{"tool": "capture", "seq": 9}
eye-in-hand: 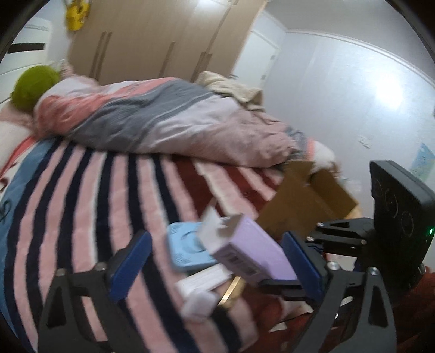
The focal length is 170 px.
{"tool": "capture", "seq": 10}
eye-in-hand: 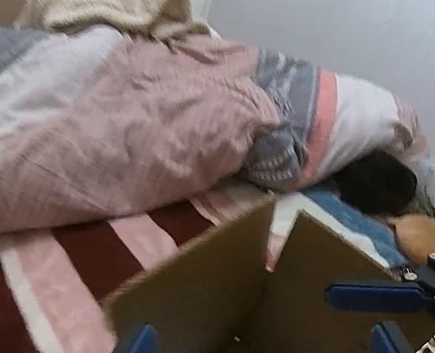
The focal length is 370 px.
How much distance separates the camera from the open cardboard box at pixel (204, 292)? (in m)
0.229 m.
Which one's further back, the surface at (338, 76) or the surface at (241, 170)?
The surface at (338, 76).
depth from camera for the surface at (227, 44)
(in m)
0.952 m.
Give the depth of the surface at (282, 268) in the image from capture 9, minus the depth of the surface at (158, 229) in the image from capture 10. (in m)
-0.336 m.
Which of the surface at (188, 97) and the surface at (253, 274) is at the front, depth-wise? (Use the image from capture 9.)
The surface at (253, 274).
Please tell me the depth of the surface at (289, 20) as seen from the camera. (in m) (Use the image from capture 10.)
2.378 m.
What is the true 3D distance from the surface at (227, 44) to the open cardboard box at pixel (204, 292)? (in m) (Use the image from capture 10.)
0.845 m.
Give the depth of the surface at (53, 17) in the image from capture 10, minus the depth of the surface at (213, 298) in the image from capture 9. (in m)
0.500 m.
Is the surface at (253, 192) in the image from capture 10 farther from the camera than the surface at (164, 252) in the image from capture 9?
Yes.
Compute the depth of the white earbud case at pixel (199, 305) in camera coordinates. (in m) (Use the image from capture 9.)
0.179 m.
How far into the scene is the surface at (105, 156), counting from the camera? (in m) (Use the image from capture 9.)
0.378 m.
